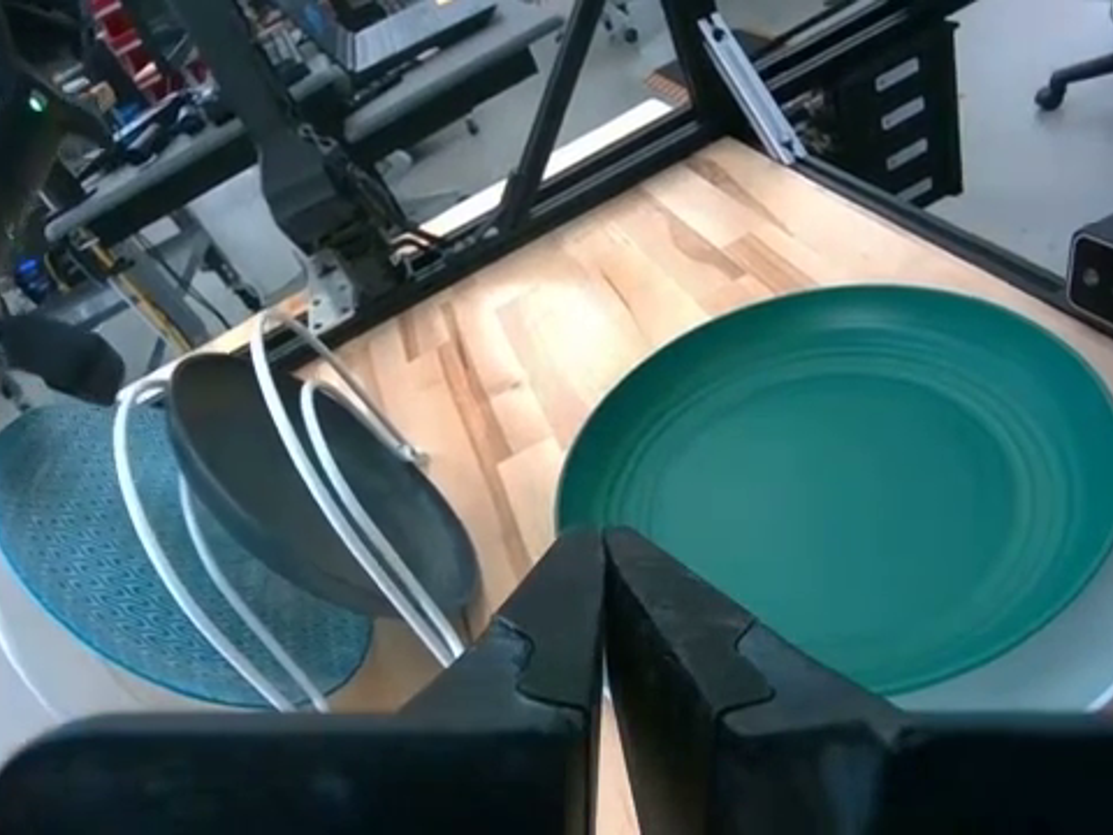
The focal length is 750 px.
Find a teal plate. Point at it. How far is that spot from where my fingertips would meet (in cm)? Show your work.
Where the fingertips would meet: at (602, 557), depth ≈ 11.0 cm
Teal plate: at (859, 448), depth ≈ 38.4 cm
Forward = object depth - fingertip depth = 38.4 - 11.0 = 27.4 cm
Right of the fingertips ≈ 15.7 cm
Down from the fingertips ≈ -0.7 cm
Straight-line distance = sqrt(forward^2 + right^2 + down^2) = sqrt(27.4^2 + 15.7^2 + (-0.7)^2) = 31.6 cm
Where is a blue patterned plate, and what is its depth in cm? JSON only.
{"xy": [54, 506], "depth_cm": 34.4}
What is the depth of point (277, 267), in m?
3.087
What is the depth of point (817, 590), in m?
0.341
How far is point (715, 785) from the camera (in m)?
0.060
